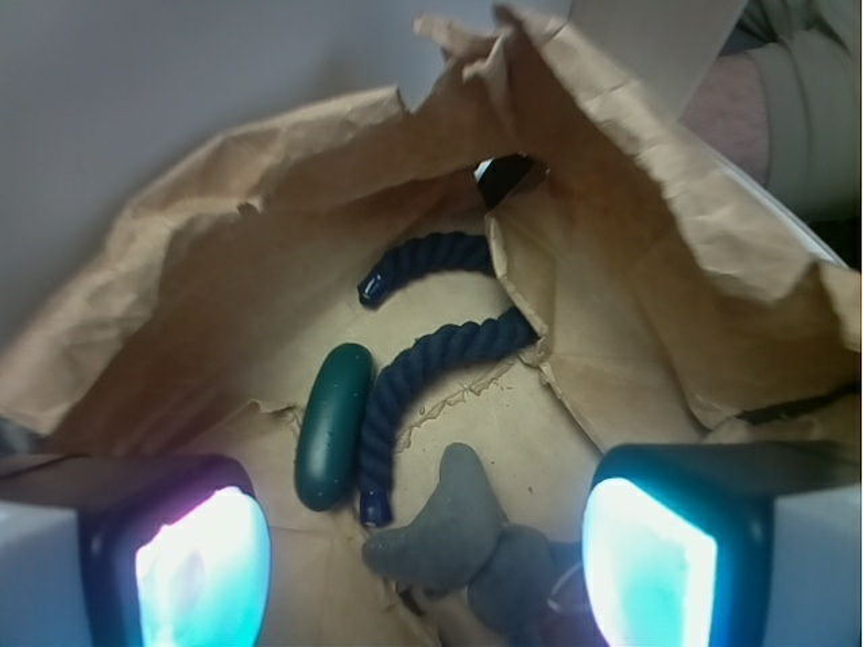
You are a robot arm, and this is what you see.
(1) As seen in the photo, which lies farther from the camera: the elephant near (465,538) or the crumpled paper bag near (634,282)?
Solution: The crumpled paper bag sits farther back.
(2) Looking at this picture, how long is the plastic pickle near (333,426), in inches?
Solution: Around 2.8in long.
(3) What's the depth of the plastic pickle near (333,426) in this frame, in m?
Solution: Looks like 0.181m.
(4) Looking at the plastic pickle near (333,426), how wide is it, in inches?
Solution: roughly 0.9in
